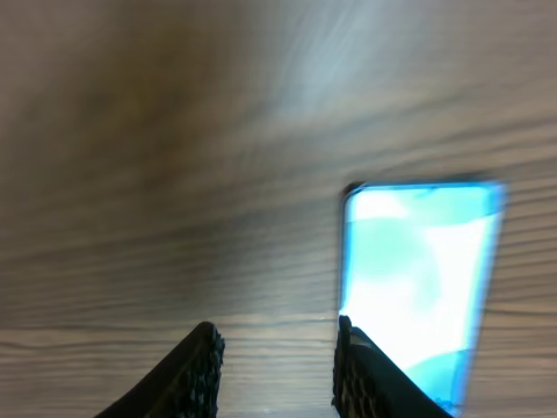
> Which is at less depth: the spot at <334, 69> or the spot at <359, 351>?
the spot at <359, 351>
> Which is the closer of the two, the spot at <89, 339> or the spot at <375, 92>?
the spot at <375, 92>
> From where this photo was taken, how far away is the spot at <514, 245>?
21.0 cm
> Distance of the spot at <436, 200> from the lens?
18.9 cm
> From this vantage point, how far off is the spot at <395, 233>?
19.5 cm
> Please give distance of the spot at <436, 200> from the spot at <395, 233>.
2.7 cm
